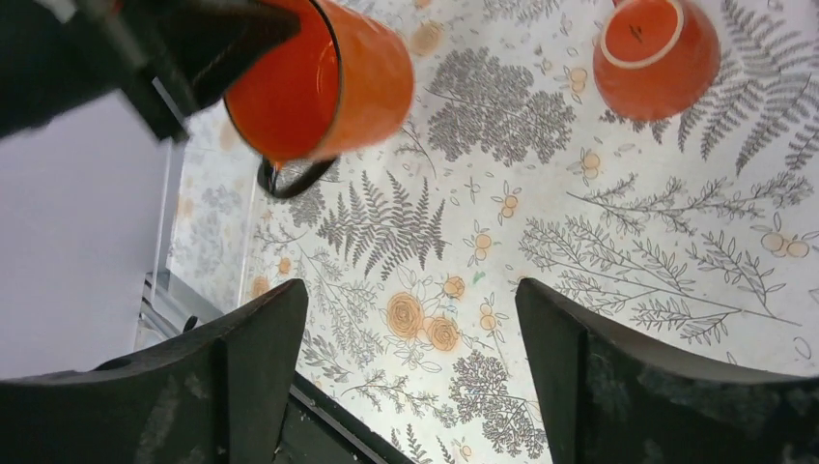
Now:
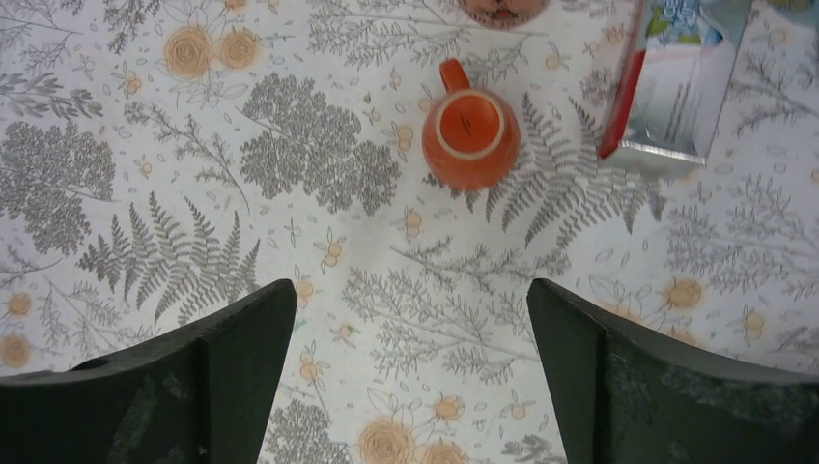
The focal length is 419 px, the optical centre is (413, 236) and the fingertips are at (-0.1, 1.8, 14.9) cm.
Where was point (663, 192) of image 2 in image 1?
out of view
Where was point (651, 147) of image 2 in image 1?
out of view
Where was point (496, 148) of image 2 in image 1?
[675, 46]
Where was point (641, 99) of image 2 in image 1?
out of view
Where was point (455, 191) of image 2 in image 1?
[639, 124]
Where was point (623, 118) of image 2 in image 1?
out of view
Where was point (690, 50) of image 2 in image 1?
out of view
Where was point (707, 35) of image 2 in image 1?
out of view
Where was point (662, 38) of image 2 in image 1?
out of view
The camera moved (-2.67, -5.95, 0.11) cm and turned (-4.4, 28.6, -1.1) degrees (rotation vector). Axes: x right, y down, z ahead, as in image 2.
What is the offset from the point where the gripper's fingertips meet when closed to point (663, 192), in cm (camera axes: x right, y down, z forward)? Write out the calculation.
In image 1: out of view, so can't triangulate
Depth: about 26.8 cm
Right of the camera: about 16.2 cm
Down from the camera: about -2.8 cm
Offset = (right, down, depth) - fingertips = (16.2, -2.8, 26.8) - (-0.1, 1.8, 14.9) = (16.3, -4.6, 11.9) cm
Is that point where the fingertips would close? no
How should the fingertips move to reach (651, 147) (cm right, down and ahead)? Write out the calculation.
In image 1: out of view, so can't triangulate
Depth: about 22.8 cm
Right of the camera: about 13.1 cm
Down from the camera: about -4.9 cm
Offset = (right, down, depth) - fingertips = (13.1, -4.9, 22.8) - (-0.1, 1.8, 14.9) = (13.2, -6.7, 7.9) cm
Is that point where the fingertips would close? no
